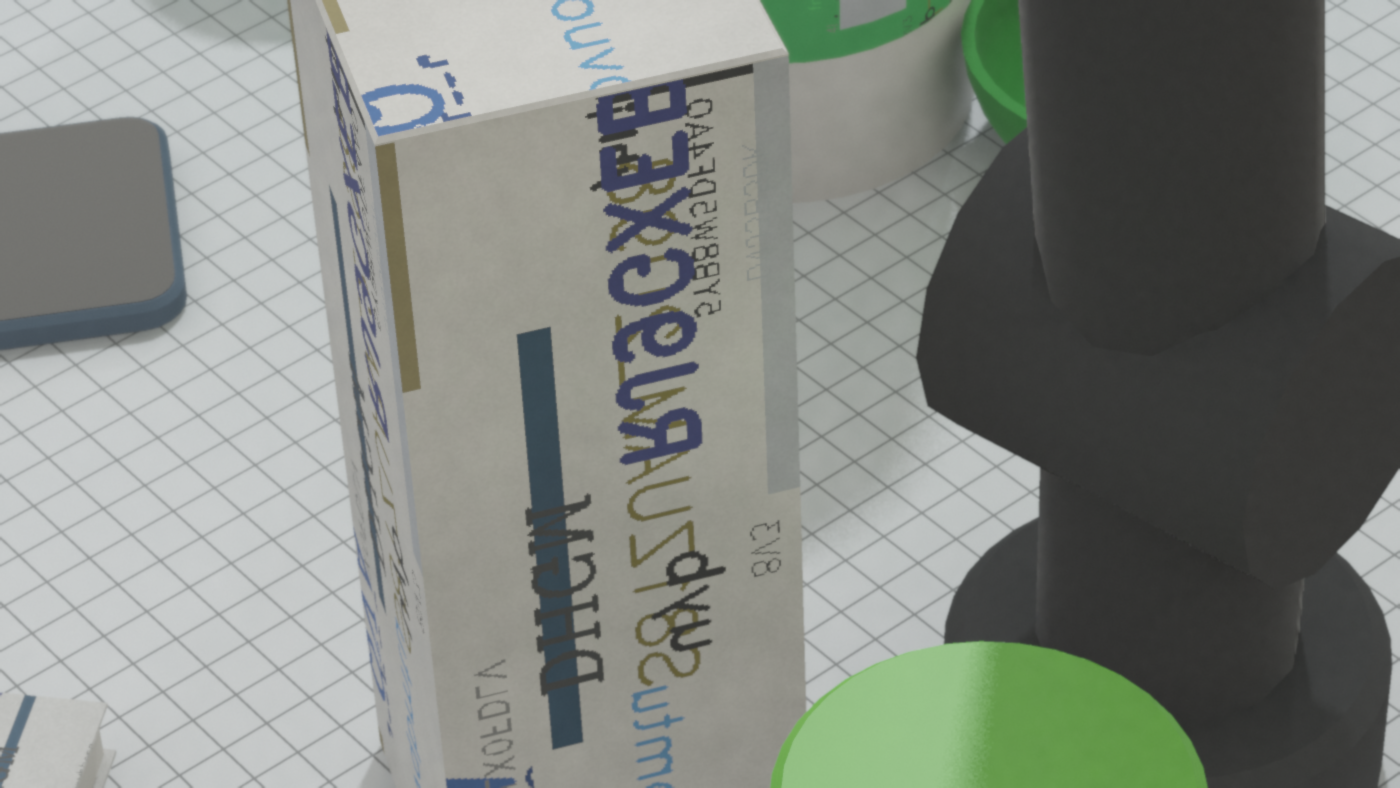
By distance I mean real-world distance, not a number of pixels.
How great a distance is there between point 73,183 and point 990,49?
0.693 feet

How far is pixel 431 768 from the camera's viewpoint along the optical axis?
76.7cm

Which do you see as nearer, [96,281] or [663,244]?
[663,244]

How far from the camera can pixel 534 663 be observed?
738mm

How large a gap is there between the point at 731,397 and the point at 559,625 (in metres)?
0.054

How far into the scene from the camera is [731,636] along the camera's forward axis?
749 mm

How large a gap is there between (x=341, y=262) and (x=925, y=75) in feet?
0.846

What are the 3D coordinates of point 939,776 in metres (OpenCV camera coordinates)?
(0.038, 0.060, 0.666)

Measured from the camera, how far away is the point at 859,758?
0.669 meters

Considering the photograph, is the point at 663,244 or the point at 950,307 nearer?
the point at 663,244

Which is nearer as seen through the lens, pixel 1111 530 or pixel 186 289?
pixel 1111 530

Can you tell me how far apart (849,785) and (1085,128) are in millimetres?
116

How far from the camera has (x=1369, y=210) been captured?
0.952 m

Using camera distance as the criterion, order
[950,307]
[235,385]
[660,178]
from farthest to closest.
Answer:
[235,385] → [950,307] → [660,178]

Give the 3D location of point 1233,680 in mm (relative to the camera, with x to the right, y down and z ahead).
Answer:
(99, 53, 784)

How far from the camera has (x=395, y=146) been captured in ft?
2.151

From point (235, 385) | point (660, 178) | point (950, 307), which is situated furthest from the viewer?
point (235, 385)

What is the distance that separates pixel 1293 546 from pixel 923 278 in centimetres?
21.0

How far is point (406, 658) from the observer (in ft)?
2.512

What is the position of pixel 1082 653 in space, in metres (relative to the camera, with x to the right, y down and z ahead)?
(0.071, 0.048, 0.787)

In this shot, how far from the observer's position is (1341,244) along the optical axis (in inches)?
28.60

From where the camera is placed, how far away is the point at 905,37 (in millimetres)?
941

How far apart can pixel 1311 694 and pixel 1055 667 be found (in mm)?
125
